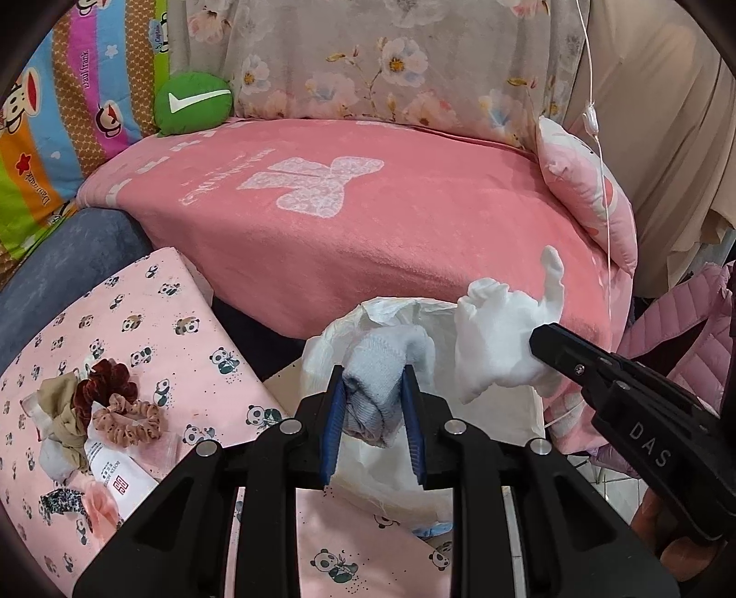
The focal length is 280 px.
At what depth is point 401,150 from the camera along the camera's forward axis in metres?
0.629

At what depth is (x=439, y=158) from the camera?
1.994 ft

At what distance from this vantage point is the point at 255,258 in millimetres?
425

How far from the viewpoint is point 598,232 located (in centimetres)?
50.6

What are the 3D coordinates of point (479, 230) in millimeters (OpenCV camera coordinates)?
(163, -112, 412)

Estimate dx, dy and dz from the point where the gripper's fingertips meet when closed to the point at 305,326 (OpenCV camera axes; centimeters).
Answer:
(-11.8, 0.7, 34.2)

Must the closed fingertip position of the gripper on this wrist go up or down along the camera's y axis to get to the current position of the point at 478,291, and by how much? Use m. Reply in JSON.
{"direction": "up", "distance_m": 0.042}

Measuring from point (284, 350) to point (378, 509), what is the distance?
0.427 metres

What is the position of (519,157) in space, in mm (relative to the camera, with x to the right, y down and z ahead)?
(454, -455, 724)

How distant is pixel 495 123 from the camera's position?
0.702 metres

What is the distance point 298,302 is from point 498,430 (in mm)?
349

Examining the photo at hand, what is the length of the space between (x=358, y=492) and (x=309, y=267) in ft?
0.999

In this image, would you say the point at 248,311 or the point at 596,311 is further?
the point at 248,311

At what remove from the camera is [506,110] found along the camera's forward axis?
66.0 centimetres

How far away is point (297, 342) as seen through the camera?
0.555 meters

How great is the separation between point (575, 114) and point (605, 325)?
27.03 inches

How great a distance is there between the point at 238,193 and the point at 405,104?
0.652 m

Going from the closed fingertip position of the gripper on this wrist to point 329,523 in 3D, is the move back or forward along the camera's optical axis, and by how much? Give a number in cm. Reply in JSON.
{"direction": "forward", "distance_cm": 4.3}

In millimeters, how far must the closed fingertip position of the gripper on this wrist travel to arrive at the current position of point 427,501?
141

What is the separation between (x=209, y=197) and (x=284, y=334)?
0.290 metres

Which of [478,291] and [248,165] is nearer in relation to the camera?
[478,291]

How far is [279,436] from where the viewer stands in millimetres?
73

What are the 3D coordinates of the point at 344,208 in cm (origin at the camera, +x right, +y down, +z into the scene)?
(-4.6, -14.2, 41.2)

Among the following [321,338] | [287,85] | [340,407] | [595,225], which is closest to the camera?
[340,407]

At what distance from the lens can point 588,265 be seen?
407 mm

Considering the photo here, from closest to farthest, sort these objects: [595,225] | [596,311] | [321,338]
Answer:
[321,338] → [596,311] → [595,225]

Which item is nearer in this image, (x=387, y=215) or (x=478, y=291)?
(x=478, y=291)
